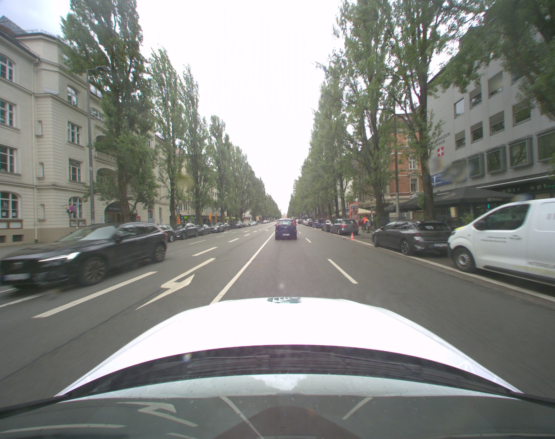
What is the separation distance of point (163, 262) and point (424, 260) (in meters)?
9.82

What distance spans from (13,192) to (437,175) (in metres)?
41.2

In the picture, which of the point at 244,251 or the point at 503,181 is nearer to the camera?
the point at 244,251

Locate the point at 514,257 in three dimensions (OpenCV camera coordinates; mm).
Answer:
(4999, 832, 4454)

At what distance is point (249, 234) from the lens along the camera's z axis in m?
23.5

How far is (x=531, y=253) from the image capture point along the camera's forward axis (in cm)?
412

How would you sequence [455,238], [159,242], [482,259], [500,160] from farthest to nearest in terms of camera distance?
1. [500,160]
2. [159,242]
3. [455,238]
4. [482,259]

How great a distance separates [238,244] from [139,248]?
6958 mm

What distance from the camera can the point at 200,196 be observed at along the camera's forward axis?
40109 mm

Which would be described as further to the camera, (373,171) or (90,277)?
(373,171)

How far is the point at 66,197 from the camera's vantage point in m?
21.1

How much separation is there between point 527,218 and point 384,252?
5069 millimetres

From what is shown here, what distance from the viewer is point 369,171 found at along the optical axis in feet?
76.6

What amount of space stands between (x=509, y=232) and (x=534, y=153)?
1642 cm

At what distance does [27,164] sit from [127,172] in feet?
25.1

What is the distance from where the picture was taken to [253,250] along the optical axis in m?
10.5

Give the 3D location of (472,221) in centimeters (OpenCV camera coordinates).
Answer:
(503, 9, 548)

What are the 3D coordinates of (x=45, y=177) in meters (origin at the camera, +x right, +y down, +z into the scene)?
(-22.70, -3.87, 20.01)

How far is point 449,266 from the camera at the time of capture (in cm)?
627

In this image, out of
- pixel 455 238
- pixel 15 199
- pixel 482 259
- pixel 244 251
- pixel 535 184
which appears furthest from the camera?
pixel 15 199

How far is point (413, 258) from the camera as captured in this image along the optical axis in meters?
7.64

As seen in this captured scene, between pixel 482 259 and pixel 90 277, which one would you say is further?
pixel 90 277

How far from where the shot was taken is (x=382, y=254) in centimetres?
872
